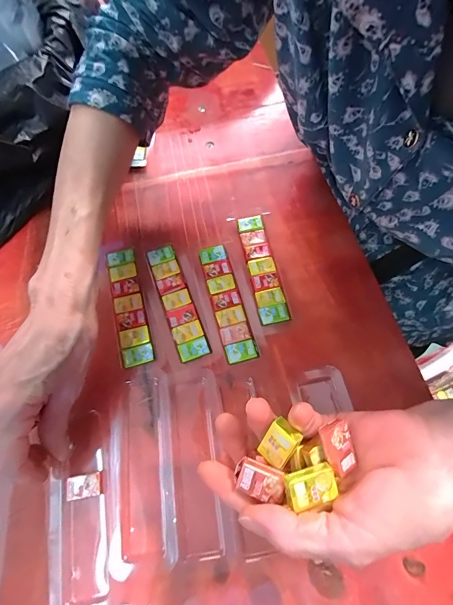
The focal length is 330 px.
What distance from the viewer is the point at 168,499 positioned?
24.5 cm

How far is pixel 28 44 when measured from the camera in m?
0.32

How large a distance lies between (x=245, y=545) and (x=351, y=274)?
0.24m

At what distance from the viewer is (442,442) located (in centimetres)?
16.0

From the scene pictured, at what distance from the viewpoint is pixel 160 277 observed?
0.32 m

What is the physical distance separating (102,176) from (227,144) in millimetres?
212

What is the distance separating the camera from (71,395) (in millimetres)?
229

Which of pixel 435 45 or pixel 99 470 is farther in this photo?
pixel 99 470

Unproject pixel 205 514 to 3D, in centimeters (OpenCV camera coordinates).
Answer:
(-1.5, 15.5, 24.3)

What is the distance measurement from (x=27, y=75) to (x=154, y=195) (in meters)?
0.15

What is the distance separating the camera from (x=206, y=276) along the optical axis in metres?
0.32

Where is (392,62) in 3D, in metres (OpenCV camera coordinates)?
(0.087, -0.126, 0.174)

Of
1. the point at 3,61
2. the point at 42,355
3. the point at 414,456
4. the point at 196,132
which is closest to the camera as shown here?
the point at 414,456

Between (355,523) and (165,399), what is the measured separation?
0.17 meters

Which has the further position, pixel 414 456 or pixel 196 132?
pixel 196 132

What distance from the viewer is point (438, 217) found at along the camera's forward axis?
23.3 cm

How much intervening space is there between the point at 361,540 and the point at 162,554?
0.506 ft

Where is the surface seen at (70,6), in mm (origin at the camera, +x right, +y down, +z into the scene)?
(-160, -304, 340)

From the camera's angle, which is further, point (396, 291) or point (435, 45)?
point (396, 291)

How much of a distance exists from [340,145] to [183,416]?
251mm

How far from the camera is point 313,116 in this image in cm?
26.2

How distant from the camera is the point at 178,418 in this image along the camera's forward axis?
0.889ft

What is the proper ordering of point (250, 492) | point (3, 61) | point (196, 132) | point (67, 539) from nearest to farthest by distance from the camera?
point (250, 492) → point (67, 539) → point (3, 61) → point (196, 132)
